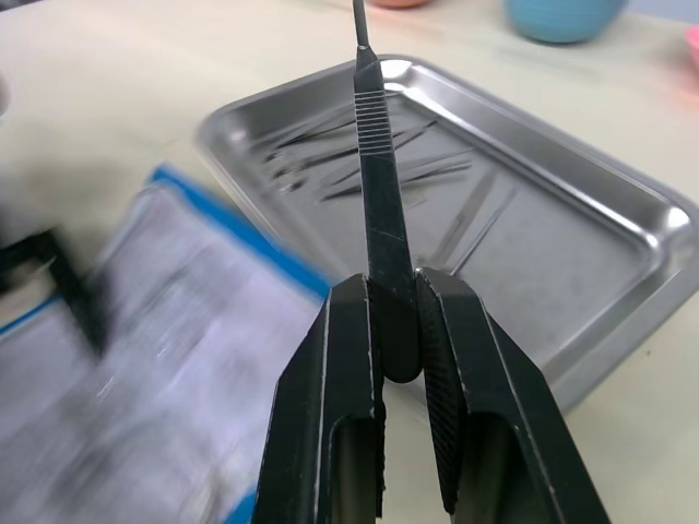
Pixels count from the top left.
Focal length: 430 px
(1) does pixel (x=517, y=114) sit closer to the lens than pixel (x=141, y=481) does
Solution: no
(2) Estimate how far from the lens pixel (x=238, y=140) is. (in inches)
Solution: It's roughly 13.8 inches from the lens.
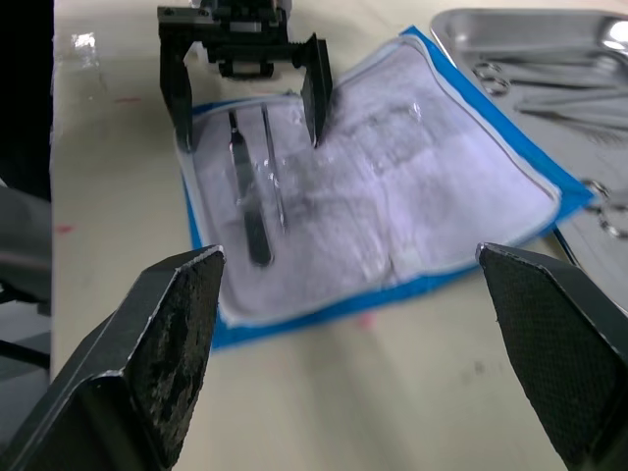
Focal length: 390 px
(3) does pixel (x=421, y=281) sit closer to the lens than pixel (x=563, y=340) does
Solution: no
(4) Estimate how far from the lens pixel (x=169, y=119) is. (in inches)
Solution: It's roughly 10.5 inches from the lens.
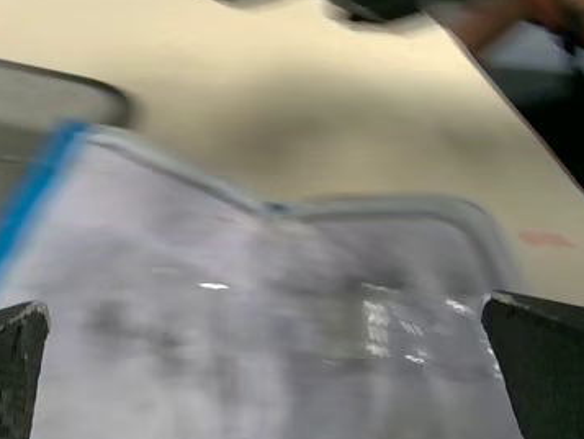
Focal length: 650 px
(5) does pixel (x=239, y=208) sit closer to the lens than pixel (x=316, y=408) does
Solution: no
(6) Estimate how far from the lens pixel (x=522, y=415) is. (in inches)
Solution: It's roughly 3.8 inches from the lens.
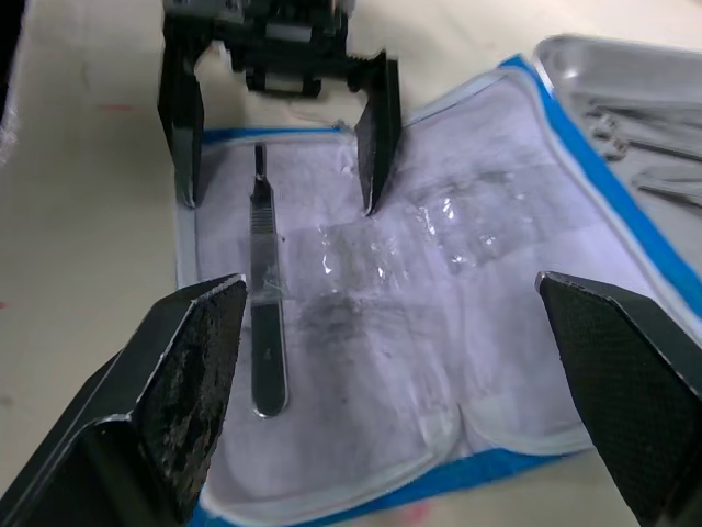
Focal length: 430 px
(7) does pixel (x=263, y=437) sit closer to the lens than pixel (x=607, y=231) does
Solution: yes
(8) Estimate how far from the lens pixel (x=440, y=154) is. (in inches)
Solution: It's roughly 7.9 inches from the lens.
